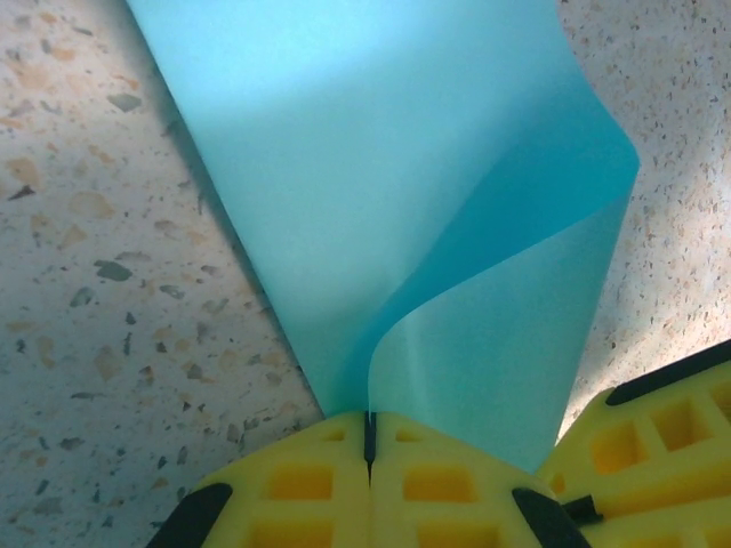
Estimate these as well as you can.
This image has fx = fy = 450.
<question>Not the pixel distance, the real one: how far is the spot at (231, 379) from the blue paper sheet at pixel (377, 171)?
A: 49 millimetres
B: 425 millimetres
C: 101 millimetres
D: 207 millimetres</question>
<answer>A</answer>
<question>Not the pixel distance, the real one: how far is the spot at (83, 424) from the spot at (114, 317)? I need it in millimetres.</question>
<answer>17 millimetres</answer>
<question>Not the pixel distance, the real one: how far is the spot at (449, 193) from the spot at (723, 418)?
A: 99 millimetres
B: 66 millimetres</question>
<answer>B</answer>
